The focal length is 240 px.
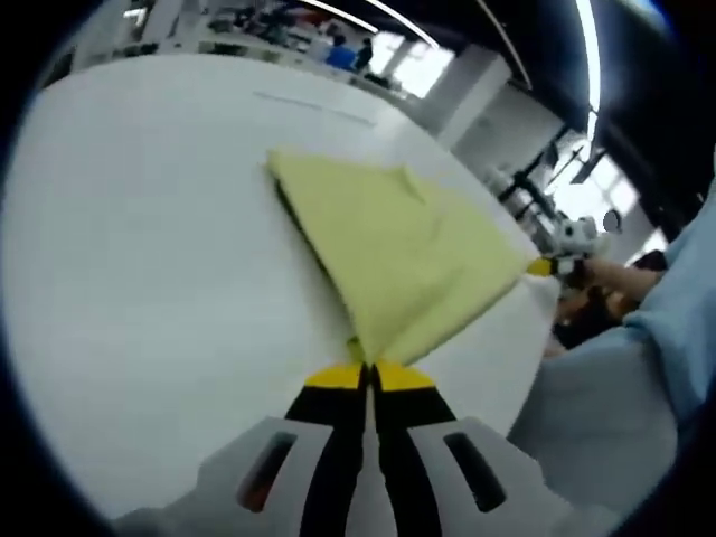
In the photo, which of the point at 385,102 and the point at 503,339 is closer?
the point at 503,339

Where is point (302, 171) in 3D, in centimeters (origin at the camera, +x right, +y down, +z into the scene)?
(-6.0, -8.4, 20.3)

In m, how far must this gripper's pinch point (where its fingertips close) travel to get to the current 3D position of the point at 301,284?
0.06

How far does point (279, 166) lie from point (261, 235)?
8.4cm

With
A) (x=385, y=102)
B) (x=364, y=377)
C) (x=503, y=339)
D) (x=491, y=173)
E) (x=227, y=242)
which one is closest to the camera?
(x=364, y=377)

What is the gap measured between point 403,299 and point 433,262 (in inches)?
2.60

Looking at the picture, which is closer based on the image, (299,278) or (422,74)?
(299,278)

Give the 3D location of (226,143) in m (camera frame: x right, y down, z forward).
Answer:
(-0.144, -0.121, 0.190)

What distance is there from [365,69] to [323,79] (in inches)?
77.73

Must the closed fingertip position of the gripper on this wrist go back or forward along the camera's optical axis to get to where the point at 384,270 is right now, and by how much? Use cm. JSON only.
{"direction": "forward", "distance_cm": 4.6}

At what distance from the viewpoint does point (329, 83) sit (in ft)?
2.34

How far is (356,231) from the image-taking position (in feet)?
0.61

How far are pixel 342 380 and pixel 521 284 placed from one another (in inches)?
14.42

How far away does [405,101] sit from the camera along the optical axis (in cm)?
252.4

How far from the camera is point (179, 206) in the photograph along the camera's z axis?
0.404ft

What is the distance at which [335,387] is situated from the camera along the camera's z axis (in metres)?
0.09

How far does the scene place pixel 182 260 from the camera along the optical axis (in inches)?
4.19

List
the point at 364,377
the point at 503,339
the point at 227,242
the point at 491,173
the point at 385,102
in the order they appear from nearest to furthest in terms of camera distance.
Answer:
the point at 364,377 → the point at 227,242 → the point at 503,339 → the point at 385,102 → the point at 491,173

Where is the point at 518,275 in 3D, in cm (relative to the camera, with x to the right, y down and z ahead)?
(24.4, 2.1, 32.8)

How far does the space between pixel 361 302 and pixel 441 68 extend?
545.7 cm

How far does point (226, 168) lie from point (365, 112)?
529mm

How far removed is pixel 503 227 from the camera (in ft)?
1.65

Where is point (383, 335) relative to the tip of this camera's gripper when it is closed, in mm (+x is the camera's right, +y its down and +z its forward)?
(12, -7, 13)

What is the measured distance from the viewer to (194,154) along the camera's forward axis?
0.518 feet

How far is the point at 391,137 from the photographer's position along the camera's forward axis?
49.0 cm

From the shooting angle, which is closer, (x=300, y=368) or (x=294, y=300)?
(x=300, y=368)

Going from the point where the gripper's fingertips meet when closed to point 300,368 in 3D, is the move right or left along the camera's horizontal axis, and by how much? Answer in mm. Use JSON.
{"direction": "left", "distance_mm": 31}
